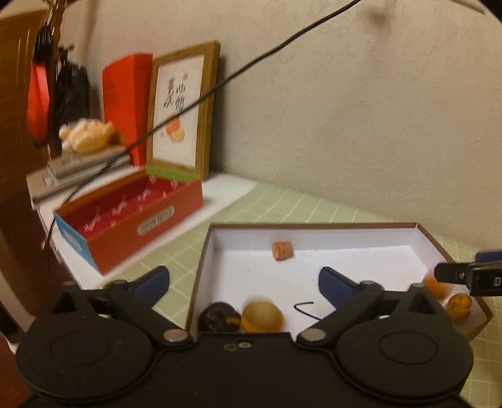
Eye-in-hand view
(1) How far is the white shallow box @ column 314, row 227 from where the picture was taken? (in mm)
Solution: Maybe 313mm.
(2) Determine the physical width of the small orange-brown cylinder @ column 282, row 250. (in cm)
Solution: I'd put it at 2.9cm.
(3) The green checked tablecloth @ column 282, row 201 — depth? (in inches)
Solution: Around 18.2in.
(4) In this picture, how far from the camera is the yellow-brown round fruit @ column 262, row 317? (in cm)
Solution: It's about 19.3cm away.
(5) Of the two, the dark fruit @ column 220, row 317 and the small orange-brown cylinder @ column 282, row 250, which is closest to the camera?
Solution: It looks like the dark fruit is nearer.
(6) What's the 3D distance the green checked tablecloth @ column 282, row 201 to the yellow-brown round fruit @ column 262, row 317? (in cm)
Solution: It's about 29.9cm.
